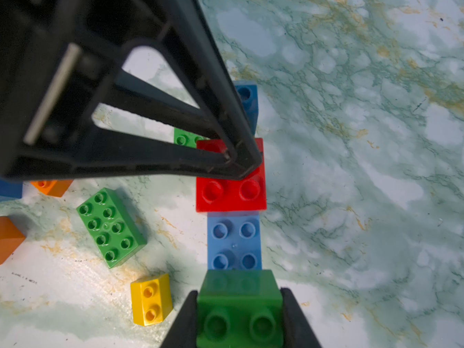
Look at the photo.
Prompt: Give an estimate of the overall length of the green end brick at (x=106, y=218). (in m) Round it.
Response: It's about 0.06 meters long.

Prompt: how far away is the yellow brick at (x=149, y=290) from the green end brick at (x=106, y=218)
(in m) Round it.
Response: It comes to 0.07 meters.

